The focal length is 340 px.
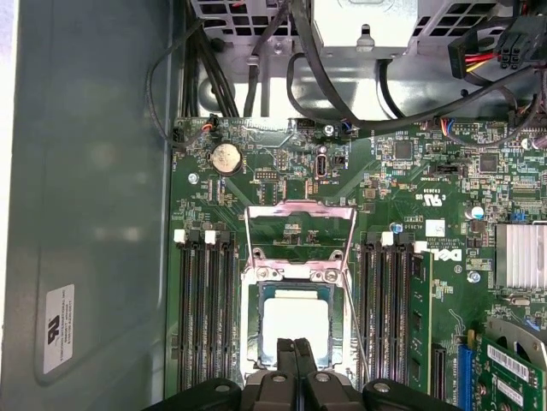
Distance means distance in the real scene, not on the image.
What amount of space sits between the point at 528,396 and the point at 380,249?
10.5 centimetres

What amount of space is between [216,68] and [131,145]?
10.2 centimetres

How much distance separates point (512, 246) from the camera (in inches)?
8.64

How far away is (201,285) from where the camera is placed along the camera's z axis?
0.23 m

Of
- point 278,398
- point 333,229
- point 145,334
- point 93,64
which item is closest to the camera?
point 278,398

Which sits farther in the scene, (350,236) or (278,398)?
(350,236)

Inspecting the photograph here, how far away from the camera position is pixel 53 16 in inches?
4.79

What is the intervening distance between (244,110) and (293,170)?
6.1 centimetres

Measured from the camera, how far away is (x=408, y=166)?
234 millimetres

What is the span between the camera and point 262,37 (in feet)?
0.79

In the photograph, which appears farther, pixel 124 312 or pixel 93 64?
pixel 124 312

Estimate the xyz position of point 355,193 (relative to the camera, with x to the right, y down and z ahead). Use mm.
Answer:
(57, -11, 235)

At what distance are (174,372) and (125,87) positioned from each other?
0.19 metres

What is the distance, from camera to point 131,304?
0.19 m

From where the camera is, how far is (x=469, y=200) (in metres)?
0.23

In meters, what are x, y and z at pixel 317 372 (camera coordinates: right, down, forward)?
(0.015, 0.055, 0.113)

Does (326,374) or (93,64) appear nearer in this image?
(326,374)

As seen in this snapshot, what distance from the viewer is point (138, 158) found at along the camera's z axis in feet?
0.64

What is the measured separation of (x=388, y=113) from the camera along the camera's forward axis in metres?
0.25

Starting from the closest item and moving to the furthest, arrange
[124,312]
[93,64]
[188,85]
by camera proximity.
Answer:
[93,64]
[124,312]
[188,85]

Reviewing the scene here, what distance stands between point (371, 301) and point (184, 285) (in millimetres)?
129

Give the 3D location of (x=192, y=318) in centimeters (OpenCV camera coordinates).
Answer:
(-5.6, 7.6, 23.4)

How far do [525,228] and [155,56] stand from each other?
10.46 inches
